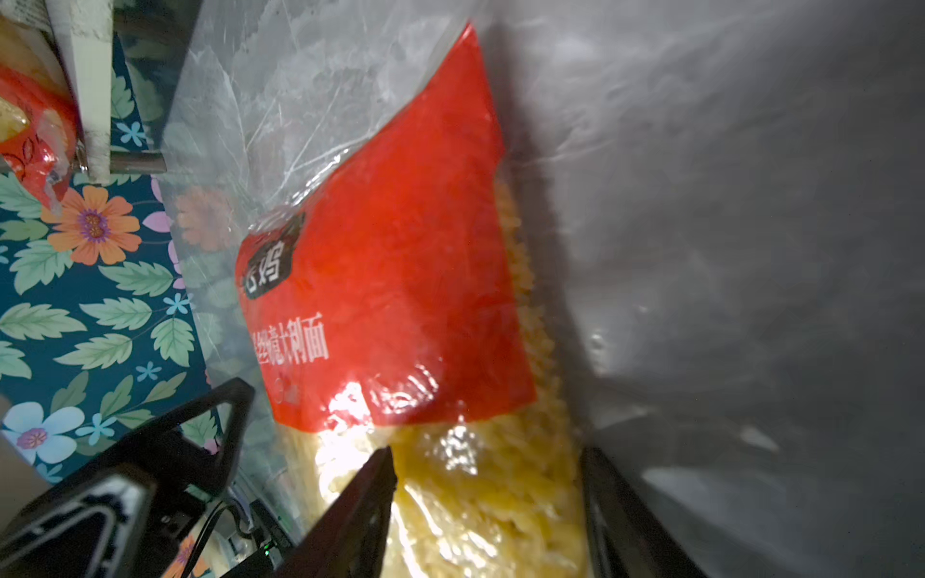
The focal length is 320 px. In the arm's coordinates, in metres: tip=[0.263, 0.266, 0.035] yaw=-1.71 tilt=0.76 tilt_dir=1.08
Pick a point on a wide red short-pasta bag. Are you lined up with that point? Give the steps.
Wide red short-pasta bag: pixel (403, 346)
Spot straight below the gripper: (481, 463)
Gap right in the image ≈ -0.015 m
Gap up in the image ≈ 0.035 m
Image right, in the arm's axes = (cos(yaw), sin(yaw)) = (cos(-1.71), sin(-1.71)) = (-0.139, -0.990)
Image up, in the arm's axes = (-sin(yaw), cos(yaw)) = (0.990, -0.139)
Move = gap right × image right + gap up × image up = -0.015 × (-0.139, -0.990) + 0.035 × (0.990, -0.139) = (0.037, 0.010) m
New position = tip + move = (0.263, 0.266) + (0.037, 0.010) = (0.300, 0.276) m
Distance to move = √(0.037² + 0.010²) = 0.038 m
Lined up (within 0.02 m)? 0.038 ≥ 0.02, so no
